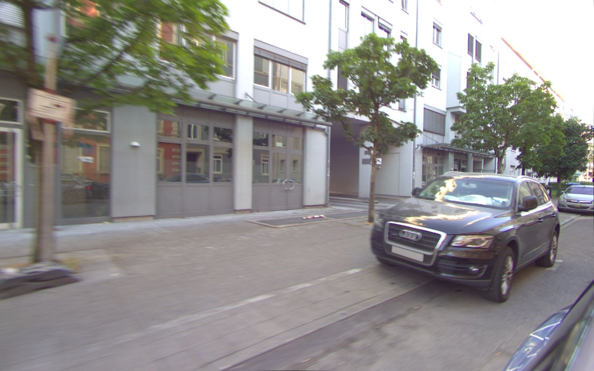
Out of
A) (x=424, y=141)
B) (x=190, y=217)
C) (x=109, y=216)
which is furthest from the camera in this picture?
(x=424, y=141)

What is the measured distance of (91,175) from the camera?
9961 millimetres

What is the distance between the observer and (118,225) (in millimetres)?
7794

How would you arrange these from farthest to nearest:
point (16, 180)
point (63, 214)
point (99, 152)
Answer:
1. point (99, 152)
2. point (63, 214)
3. point (16, 180)

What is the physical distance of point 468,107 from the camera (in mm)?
18868

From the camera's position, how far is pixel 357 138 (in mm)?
9399

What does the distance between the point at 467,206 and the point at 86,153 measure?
1067cm

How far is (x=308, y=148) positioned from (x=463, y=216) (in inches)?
369

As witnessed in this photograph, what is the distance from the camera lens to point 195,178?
10.00 metres

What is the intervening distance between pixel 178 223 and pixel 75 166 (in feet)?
9.64

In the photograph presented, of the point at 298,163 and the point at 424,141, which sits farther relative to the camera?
the point at 424,141

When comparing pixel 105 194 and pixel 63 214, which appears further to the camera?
pixel 105 194

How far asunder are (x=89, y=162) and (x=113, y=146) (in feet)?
7.59

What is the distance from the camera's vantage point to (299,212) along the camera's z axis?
11375mm

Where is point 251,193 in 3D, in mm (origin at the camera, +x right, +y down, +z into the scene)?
(-1535, 404, 11243)

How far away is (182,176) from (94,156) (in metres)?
3.07

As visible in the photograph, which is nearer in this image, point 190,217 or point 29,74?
point 29,74

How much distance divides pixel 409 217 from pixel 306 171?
8957mm

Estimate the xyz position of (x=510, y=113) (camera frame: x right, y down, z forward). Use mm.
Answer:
(12529, -3838, 17720)

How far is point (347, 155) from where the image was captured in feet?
76.3

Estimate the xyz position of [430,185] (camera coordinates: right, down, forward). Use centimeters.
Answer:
(255, 7, 568)

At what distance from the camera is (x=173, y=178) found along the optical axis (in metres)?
9.61

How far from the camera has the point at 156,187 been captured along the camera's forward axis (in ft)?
30.3
